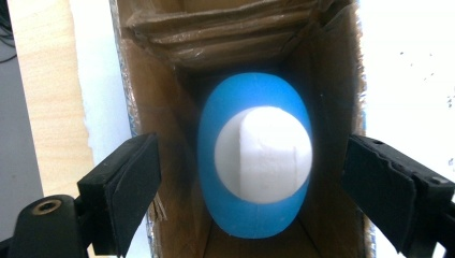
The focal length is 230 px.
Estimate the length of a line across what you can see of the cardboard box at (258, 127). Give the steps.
Physical span: about 9.9 cm
Endpoints: (135, 132), (361, 123)
Span in pixels = sqrt((361 - 135)^2 + (132 - 123)^2) = 226 px
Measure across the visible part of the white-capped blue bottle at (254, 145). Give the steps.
Physical span: about 7.6 cm
Endpoints: (254, 73), (254, 238)
Span in pixels = 238 - 73 = 165 px
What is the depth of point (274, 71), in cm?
22.8
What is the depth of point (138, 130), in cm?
10.3
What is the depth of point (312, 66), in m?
0.141
